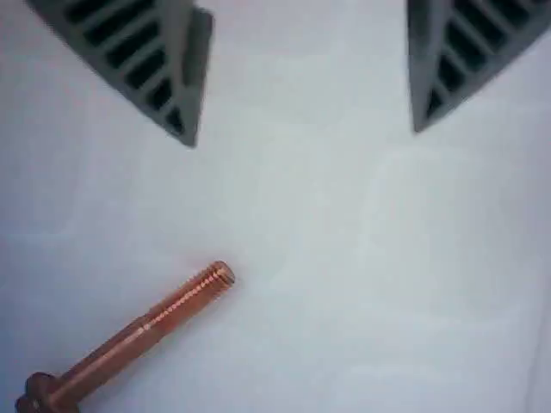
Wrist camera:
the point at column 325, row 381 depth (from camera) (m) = 0.20
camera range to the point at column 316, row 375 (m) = 0.20
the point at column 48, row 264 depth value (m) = 0.21
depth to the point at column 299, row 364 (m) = 0.20
